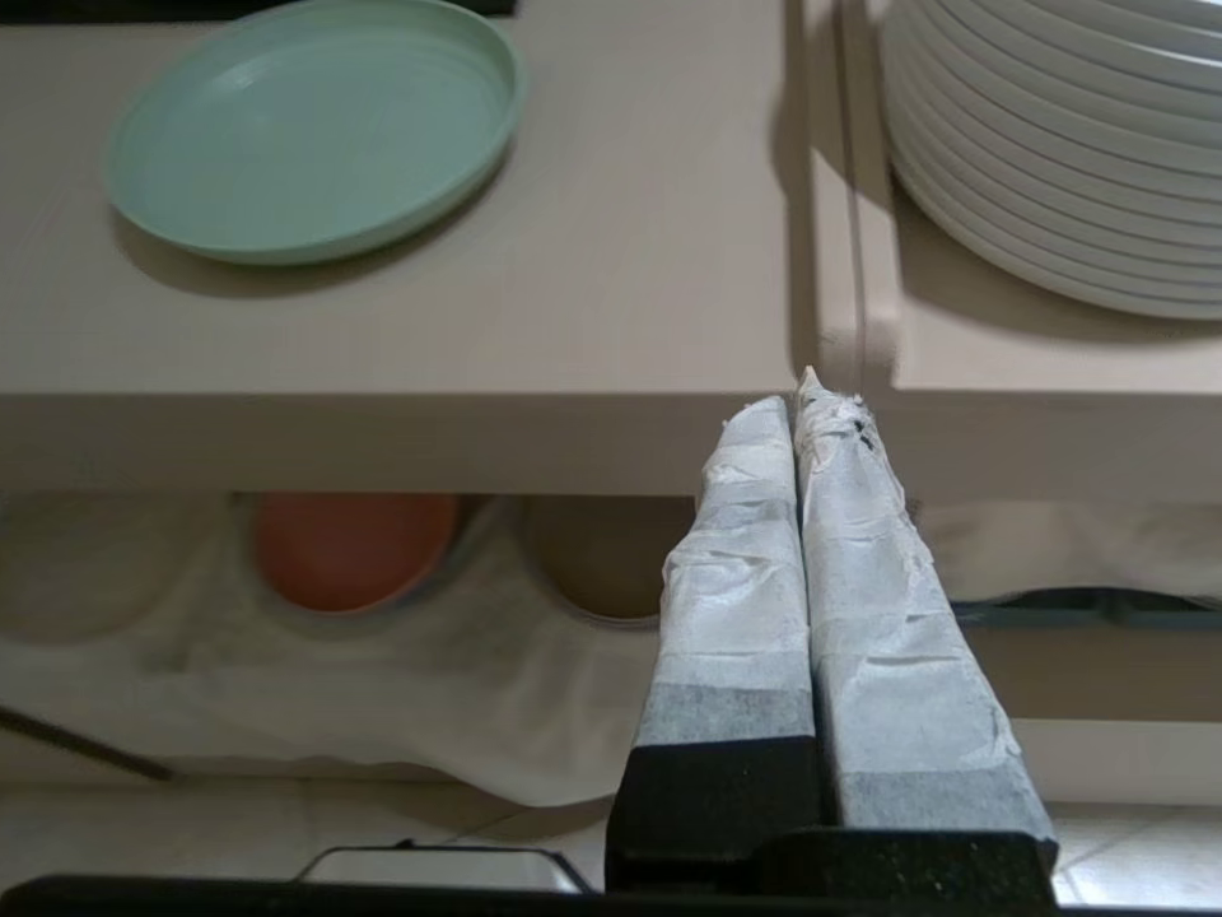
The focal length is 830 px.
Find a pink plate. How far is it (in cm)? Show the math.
Location: (351, 547)
Endpoints: (254, 553), (440, 555)
Size in the image = √((440 − 254)² + (555 − 553)²) = 186 px
Physical size ≈ 16.6 cm
Depth = focal length × physical size / size in the image = 830 × 16.6 / 186 = 74.1 cm
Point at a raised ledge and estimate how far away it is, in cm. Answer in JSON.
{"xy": [1180, 344], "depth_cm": 30.9}
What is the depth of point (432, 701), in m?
0.731
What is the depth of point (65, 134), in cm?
38.3
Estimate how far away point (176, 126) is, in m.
0.381
